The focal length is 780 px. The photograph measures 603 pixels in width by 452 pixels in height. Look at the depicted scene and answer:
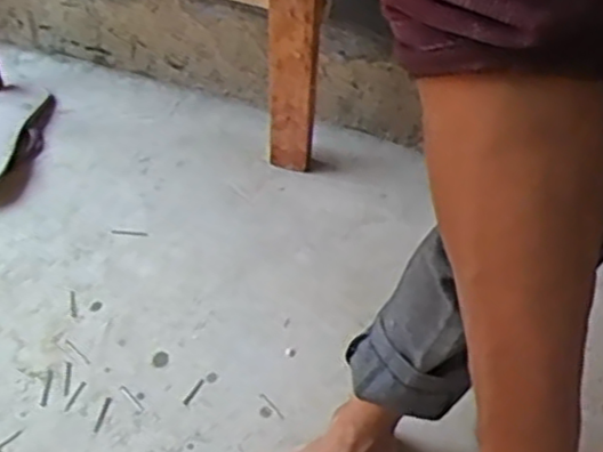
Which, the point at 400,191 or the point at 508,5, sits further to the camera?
the point at 400,191

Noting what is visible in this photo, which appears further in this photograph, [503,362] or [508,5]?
[503,362]

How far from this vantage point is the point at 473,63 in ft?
1.028

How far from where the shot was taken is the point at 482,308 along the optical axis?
1.153 feet

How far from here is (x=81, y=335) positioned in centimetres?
88.6

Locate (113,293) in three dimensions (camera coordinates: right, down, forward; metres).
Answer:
(-0.222, 0.080, 0.918)

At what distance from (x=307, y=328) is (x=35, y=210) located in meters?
0.369

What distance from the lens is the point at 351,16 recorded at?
1003 millimetres

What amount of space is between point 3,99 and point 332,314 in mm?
521

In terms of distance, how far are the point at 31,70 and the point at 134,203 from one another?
0.952 ft

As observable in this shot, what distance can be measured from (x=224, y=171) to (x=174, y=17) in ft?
0.774

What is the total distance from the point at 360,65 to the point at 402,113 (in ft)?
0.331

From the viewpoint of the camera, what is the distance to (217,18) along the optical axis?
43.02 inches

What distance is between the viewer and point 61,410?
32.42 inches

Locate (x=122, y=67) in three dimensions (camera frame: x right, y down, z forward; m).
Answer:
(-0.266, -0.235, 1.148)

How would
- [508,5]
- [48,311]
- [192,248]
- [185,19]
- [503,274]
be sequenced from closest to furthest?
[508,5], [503,274], [48,311], [192,248], [185,19]

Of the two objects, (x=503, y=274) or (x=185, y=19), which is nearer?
(x=503, y=274)

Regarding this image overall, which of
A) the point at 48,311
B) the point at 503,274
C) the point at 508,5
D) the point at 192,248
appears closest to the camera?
the point at 508,5

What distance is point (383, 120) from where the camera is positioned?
3.698 ft

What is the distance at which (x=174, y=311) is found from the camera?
917 millimetres

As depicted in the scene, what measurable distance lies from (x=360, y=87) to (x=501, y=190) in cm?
78.5

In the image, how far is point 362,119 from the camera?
1.131m

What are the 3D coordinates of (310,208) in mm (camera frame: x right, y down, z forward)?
(11, -24, 1043)
